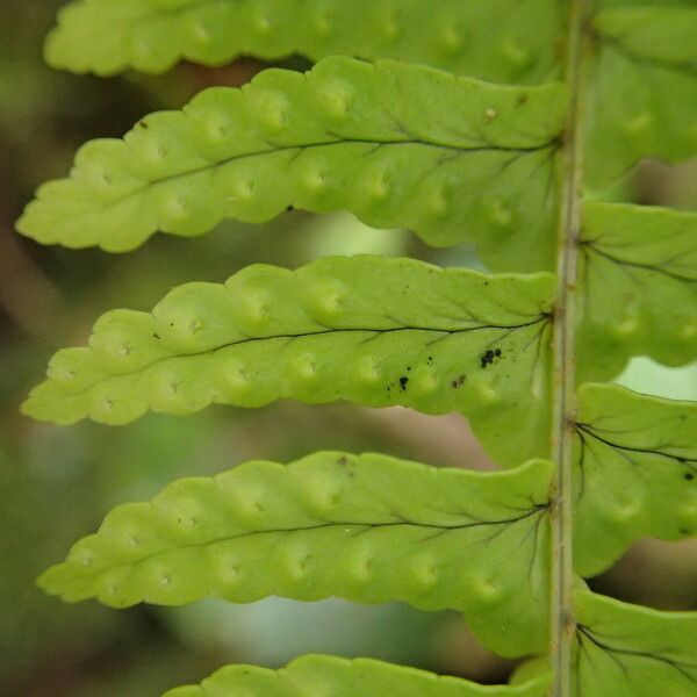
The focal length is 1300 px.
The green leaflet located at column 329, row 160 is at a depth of 7.6 cm.
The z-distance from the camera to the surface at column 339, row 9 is 7.8 cm.
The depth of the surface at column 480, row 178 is 7.8 cm.
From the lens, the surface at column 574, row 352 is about 7.6 cm away.
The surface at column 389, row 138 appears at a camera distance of 7.6 cm.
